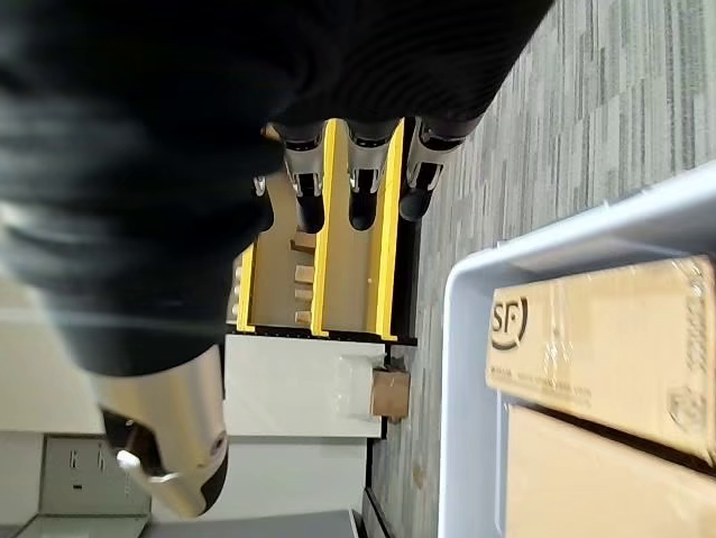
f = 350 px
Along the camera's viewing axis, point x=244, y=247 is 6cm out.
Point x=365, y=194 lies at roughly 18cm from the camera.
The distance from the camera to point x=82, y=145 is 5cm.
Point x=406, y=101 has a depth from the camera of 8cm.
Measured in 3D, the distance from point x=162, y=274 to point x=435, y=143 is 11cm.
Of the two, point x=435, y=143 and point x=162, y=425, the farther is point x=435, y=143.
The camera is separated from point x=162, y=274 by 5cm.
